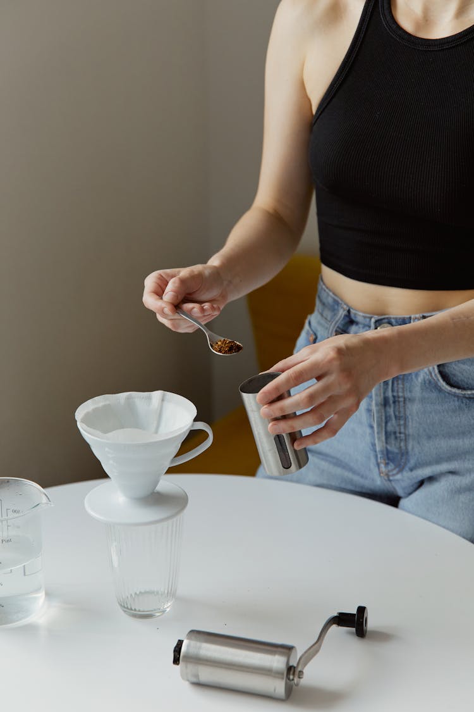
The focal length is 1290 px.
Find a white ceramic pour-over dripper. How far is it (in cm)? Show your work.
Location: (139, 437)
Edges: (82, 437), (212, 437)
Size in pixels = 212 - 82 = 130 px
Real size ≈ 11.7 cm
Distance = focal length × real size / size in pixels = 1290 × 11.7 / 130 = 116.1 cm
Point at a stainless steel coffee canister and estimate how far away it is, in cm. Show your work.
Location: (264, 440)
Edges: (249, 378), (287, 474)
Size in pixels = √((287 - 249)² + (474 - 378)²) = 103 px
Real size ≈ 9.8 cm
Distance = focal length × real size / size in pixels = 1290 × 9.8 / 103 = 122.7 cm
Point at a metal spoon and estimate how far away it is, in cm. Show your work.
Location: (214, 338)
Edges: (176, 308), (236, 353)
Size in pixels = √((236 - 176)² + (353 - 308)²) = 75 px
Real size ≈ 7.7 cm
Distance = focal length × real size / size in pixels = 1290 × 7.7 / 75 = 132.4 cm
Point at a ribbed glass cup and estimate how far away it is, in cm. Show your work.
Location: (145, 565)
Edges: (141, 617), (148, 524)
Size in pixels = √((148 - 141)² + (617 - 524)²) = 93 px
Real size ≈ 8.7 cm
Distance = focal length × real size / size in pixels = 1290 × 8.7 / 93 = 120.7 cm
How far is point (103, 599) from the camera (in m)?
1.231
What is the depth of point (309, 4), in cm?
149.7
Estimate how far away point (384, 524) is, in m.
1.370
